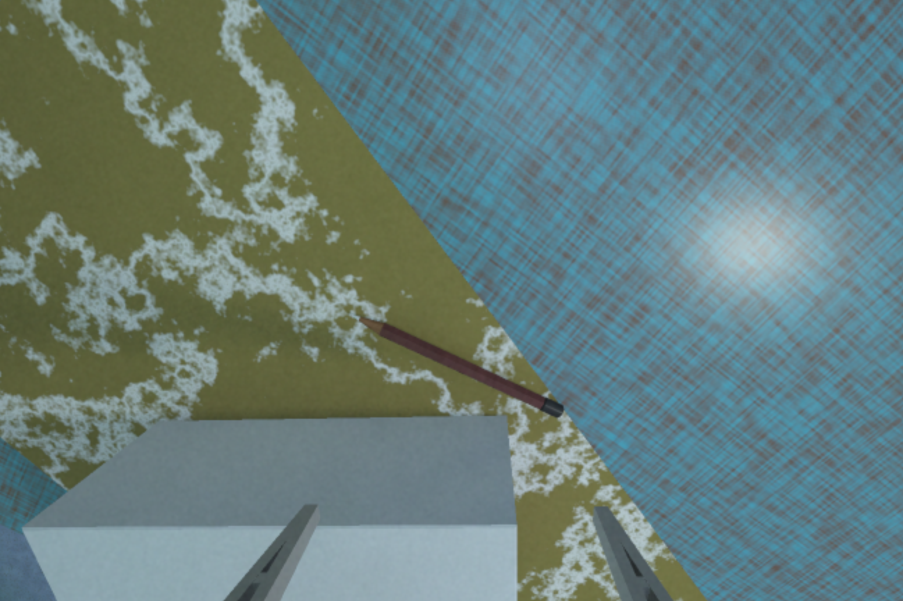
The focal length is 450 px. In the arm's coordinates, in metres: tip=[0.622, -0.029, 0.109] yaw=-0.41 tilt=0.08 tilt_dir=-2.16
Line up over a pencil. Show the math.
Pencil: pixel (464, 366)
Where the gripper would land: (467, 368)
Offset right in the image ~ -0.001 m
Offset up in the image ~ 0.001 m
Image right, in the arm's axes = (cos(yaw), sin(yaw)) = (cos(-0.41), sin(-0.41)) = (0.917, -0.399)
Image up, in the arm's axes = (-sin(yaw), cos(yaw)) = (0.399, 0.917)
Move = offset right * image right + offset up * image up = -0.001 * (0.917, -0.399) + 0.001 * (0.399, 0.917) = (-0.001, 0.001) m
New position = tip + move = (0.622, -0.029) + (-0.001, 0.001) = (0.621, -0.028) m
Length of the move = sqrt((-0.001)**2 + 0.001**2) = 0.001 m
Lined up before moving (within 0.02 m)? 0.001 < 0.02, so yes
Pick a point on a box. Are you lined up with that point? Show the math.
Box: pixel (359, 585)
Where the gripper would land: (467, 368)
Offset right in the image ~ -0.040 m
Offset up in the image ~ -0.061 m
Image right, in the arm's axes = (cos(yaw), sin(yaw)) = (cos(-0.41), sin(-0.41)) = (0.917, -0.399)
Image up, in the arm's axes = (-sin(yaw), cos(yaw)) = (0.399, 0.917)
Move = offset right * image right + offset up * image up = -0.040 * (0.917, -0.399) + (-0.061) * (0.399, 0.917) = (-0.061, -0.040) m
New position = tip + move = (0.622, -0.029) + (-0.061, -0.040) = (0.561, -0.069) m
Length of the move = sqrt((-0.061)**2 + (-0.040)**2) = 0.073 m
Lined up (within 0.02 m)? 0.073 >= 0.02, so no
